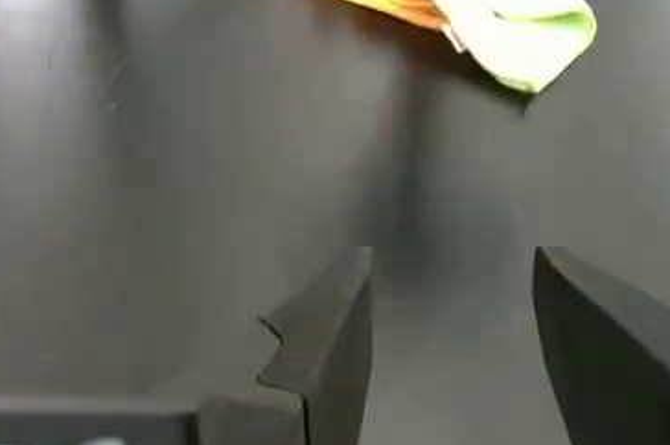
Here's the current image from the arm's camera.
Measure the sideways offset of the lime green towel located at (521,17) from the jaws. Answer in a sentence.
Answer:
To be in line with the lime green towel, the fingertips should slide 0.083 m to the right.
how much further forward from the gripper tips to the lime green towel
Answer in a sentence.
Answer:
The forward offset of the lime green towel from the gripper's fingertips along the gripper's pointing direction is 0.361 m.
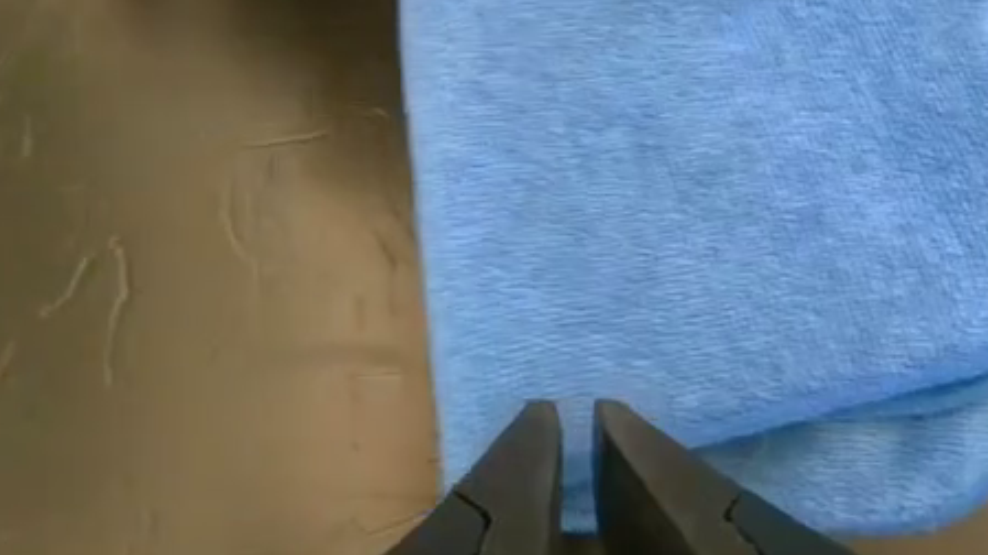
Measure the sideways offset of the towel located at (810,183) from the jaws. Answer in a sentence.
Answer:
To be in line with the towel located at (810,183), the fingertips should slide 0.049 m to the right.
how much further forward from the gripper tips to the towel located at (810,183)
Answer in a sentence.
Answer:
The forward offset of the towel located at (810,183) from the gripper's fingertips along the gripper's pointing direction is 0.044 m.
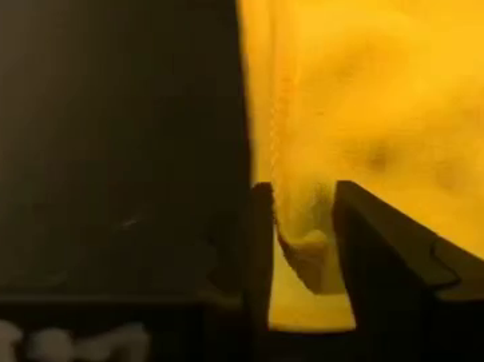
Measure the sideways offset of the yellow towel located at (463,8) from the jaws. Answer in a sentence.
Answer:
To be in line with the yellow towel, the fingertips should slide 0.053 m to the right.
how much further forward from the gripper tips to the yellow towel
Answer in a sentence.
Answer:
The forward offset of the yellow towel from the gripper's fingertips along the gripper's pointing direction is 0.045 m.
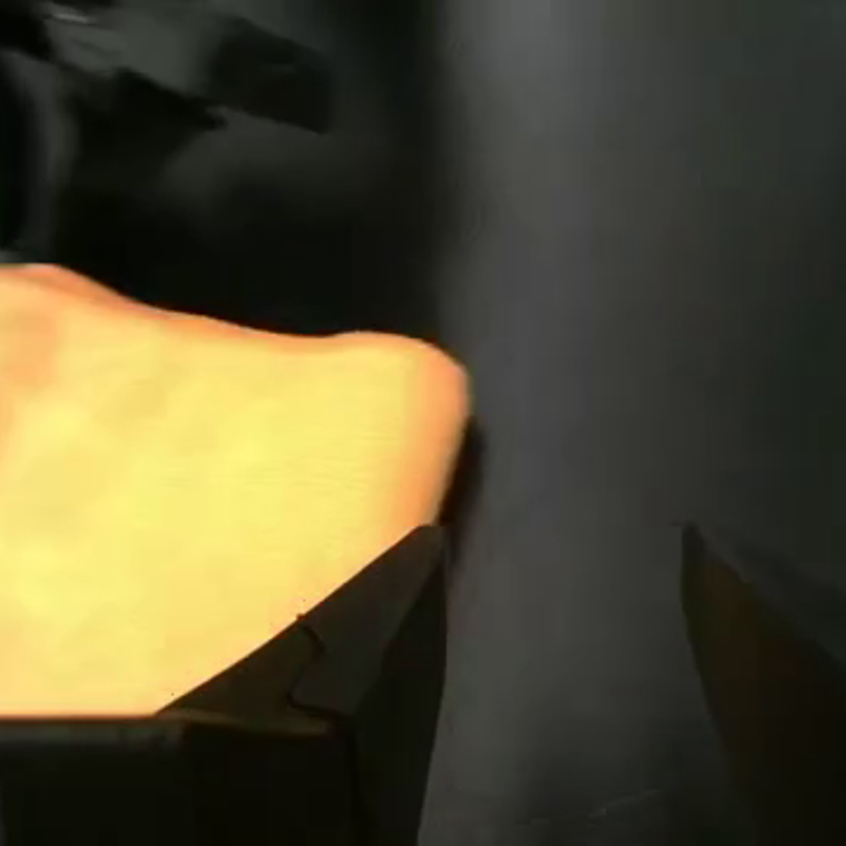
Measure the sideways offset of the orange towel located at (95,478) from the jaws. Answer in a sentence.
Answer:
To be in line with the orange towel, the fingertips should slide 0.125 m to the left.
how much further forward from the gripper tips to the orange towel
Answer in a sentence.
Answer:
The forward offset of the orange towel from the gripper's fingertips along the gripper's pointing direction is 0.100 m.
